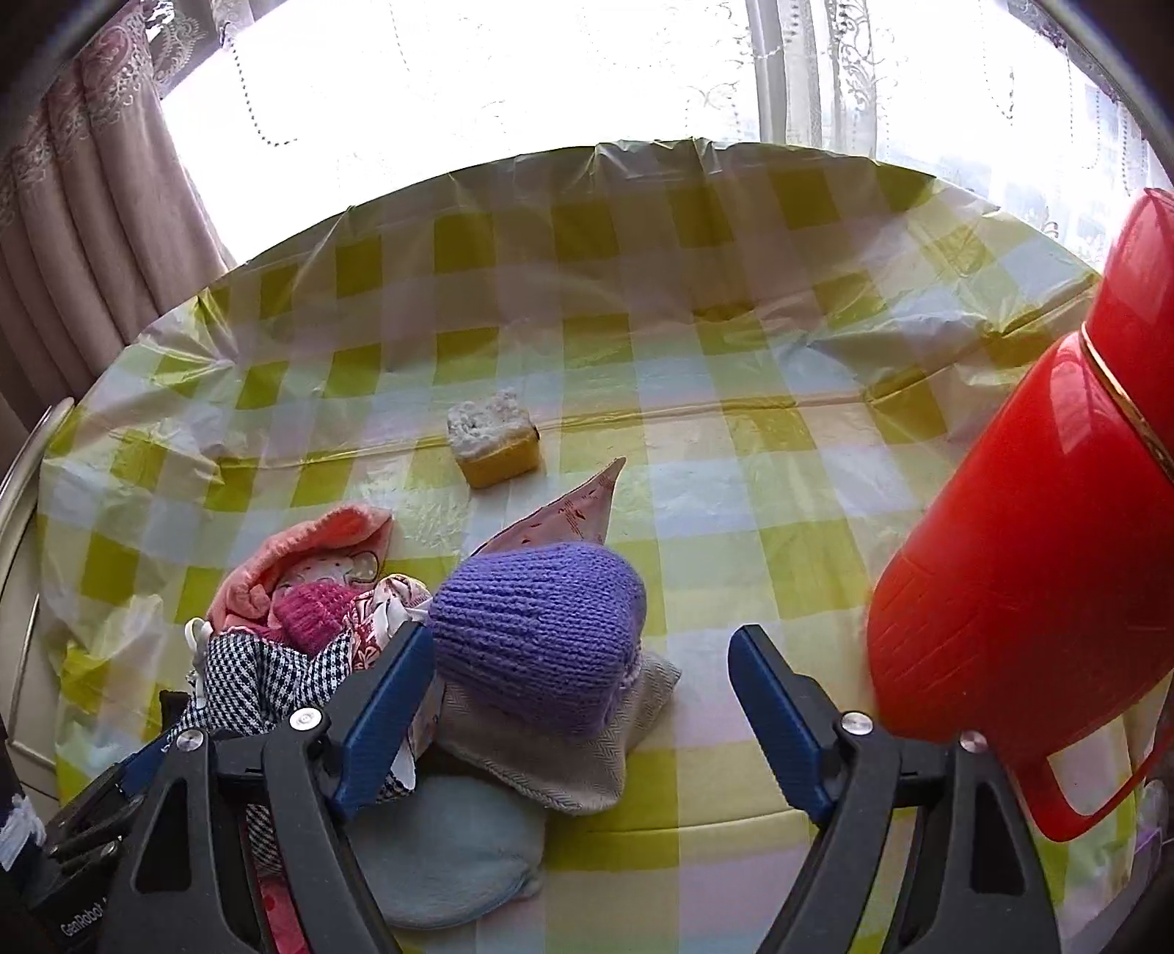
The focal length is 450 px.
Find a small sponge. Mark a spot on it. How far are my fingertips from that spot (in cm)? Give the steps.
Where the fingertips would meet: pixel (582, 629), depth ≈ 12.9 cm
Small sponge: pixel (491, 435), depth ≈ 27.3 cm
Ahead = object depth − fingertip depth = 27.3 − 12.9 = 14.4 cm
Right of the fingertips ≈ -5.5 cm
Down from the fingertips ≈ -7.9 cm
Straight-line distance = √(ahead² + right² + down²) = √(14.4² + (-5.5)² + (-7.9)²) = 17.3 cm
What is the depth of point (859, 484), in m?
0.238
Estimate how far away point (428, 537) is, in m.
0.267
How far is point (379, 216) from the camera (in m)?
0.334
